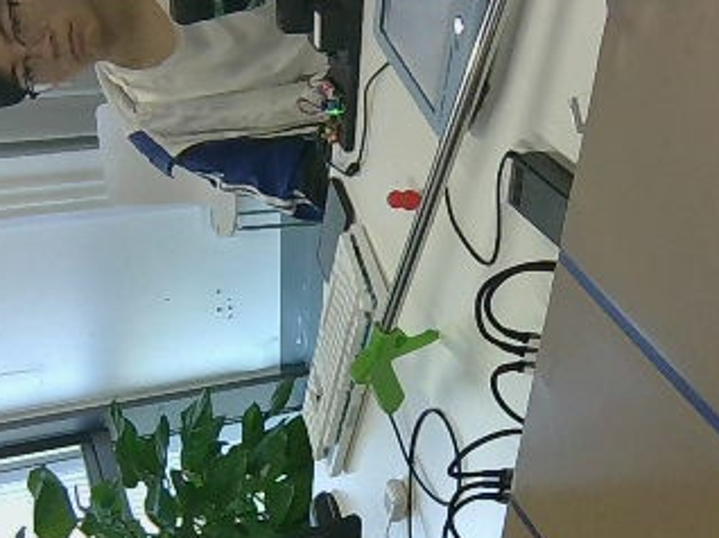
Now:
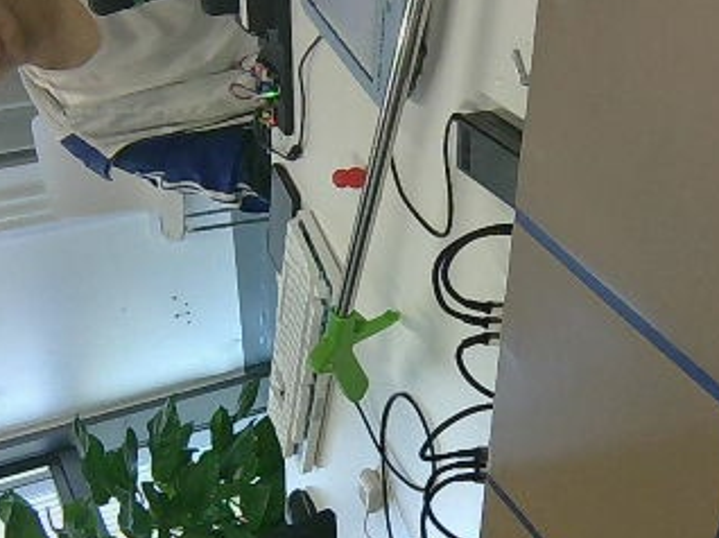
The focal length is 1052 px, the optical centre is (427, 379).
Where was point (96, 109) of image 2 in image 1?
[165, 109]
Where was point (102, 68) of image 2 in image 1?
[175, 71]
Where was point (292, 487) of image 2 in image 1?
[319, 489]
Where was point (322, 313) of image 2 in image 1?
[365, 325]
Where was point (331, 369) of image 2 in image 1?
[369, 380]
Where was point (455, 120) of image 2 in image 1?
[510, 158]
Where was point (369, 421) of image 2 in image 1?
[401, 433]
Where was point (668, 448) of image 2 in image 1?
[683, 489]
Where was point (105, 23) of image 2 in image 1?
[182, 31]
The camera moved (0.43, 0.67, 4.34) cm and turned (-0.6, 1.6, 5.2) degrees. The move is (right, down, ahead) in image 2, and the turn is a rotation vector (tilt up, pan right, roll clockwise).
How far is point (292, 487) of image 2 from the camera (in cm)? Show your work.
Same point in image 1: (319, 489)
Lens distortion: small
Corrected for the turn = (319, 489) rotated by (0.6, -1.6, -5.2) degrees = (299, 489)
Parallax in x = 299 - 292 = 7 px, too small to triangulate
Estimated depth ≈ 167.9 cm
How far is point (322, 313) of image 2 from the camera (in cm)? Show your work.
Same point in image 1: (365, 325)
Lens distortion: small
Corrected for the turn = (365, 325) rotated by (0.6, -1.6, -5.2) degrees = (330, 321)
Parallax in x = 330 - 322 = 8 px, too small to triangulate
Estimated depth ≈ 125.2 cm
